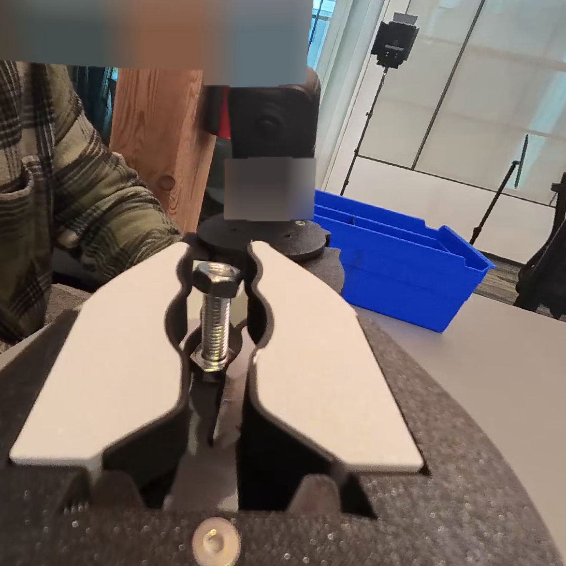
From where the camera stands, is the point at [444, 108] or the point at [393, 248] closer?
point at [393, 248]
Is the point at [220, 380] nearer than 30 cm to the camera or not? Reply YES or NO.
YES
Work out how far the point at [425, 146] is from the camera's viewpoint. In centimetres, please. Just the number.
482
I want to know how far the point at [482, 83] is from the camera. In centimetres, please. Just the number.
454
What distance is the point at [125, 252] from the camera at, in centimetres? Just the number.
37
